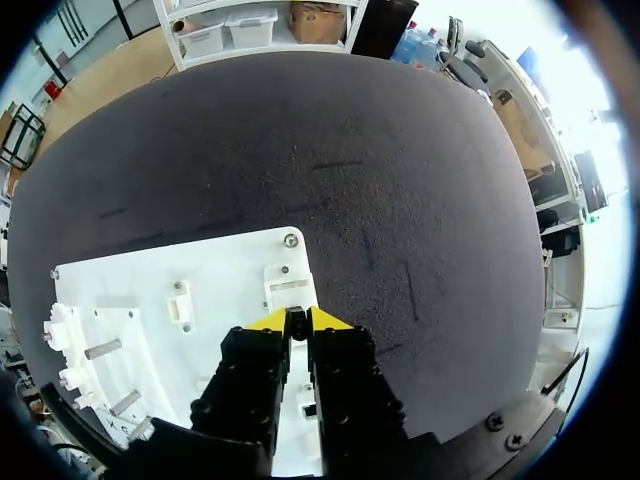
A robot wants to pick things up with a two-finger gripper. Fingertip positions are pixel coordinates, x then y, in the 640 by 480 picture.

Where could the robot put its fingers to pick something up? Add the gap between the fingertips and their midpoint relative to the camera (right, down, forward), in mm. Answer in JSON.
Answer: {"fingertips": [[163, 307], [200, 311]], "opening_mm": 31, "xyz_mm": [-89, 53, 122]}

